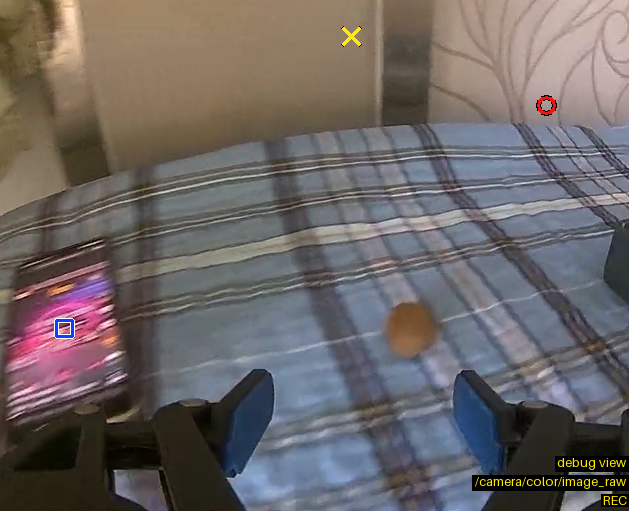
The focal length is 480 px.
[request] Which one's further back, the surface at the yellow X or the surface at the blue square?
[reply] the surface at the yellow X
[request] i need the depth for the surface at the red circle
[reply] approximately 577 mm
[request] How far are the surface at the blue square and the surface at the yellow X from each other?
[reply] approximately 363 mm
